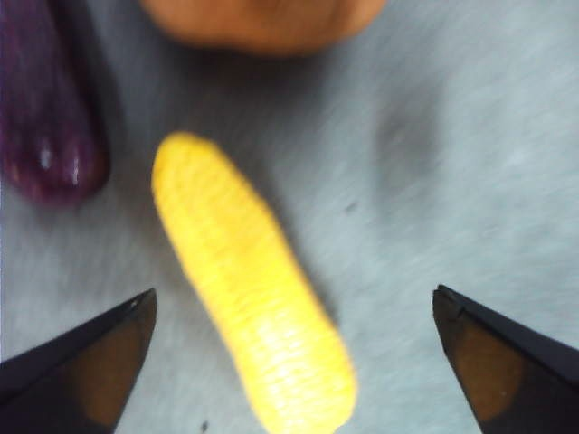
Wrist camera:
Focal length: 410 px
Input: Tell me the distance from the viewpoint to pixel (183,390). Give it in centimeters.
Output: 18.3 centimeters
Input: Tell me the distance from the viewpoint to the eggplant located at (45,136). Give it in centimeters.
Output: 13.1 centimeters
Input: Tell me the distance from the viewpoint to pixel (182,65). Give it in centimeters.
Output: 17.5 centimeters
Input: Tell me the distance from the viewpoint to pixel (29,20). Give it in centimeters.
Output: 13.1 centimeters
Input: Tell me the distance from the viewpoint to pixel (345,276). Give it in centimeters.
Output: 19.7 centimeters
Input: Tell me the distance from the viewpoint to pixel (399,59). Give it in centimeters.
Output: 19.9 centimeters
